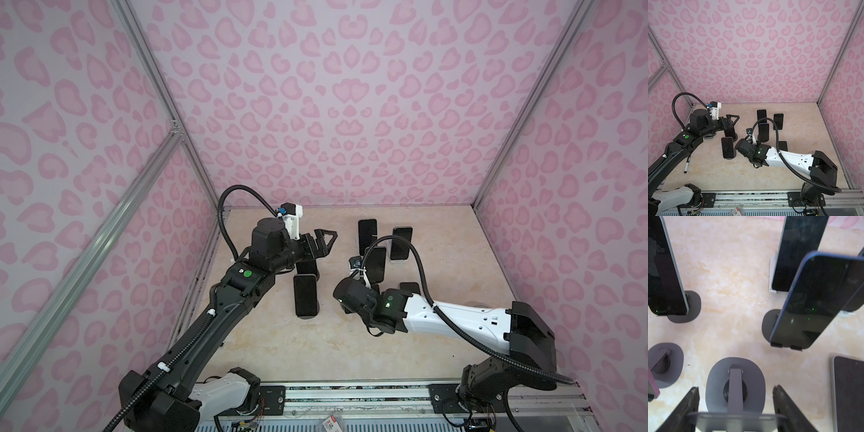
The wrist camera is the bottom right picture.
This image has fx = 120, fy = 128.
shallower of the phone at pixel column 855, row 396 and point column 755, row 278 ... phone at pixel column 855, row 396
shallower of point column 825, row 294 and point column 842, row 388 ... point column 825, row 294
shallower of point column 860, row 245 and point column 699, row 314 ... point column 699, row 314
